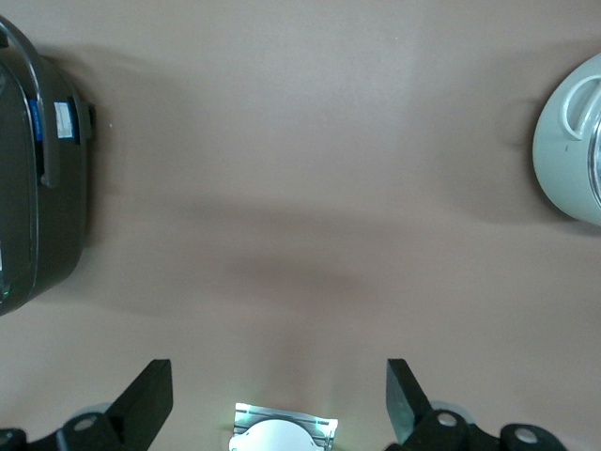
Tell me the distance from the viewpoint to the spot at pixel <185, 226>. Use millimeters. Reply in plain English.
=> Along the camera's viewing axis, the spot at pixel <185, 226> is 592 mm out.
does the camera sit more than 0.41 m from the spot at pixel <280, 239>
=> Yes
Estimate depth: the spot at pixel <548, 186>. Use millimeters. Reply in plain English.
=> The estimated depth of the spot at pixel <548, 186> from the camera is 509 mm.
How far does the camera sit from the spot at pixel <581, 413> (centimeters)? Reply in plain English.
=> The depth of the spot at pixel <581, 413> is 65.6 cm.
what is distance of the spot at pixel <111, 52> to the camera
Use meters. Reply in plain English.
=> The depth of the spot at pixel <111, 52> is 0.526 m.
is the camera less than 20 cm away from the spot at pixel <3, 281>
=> No
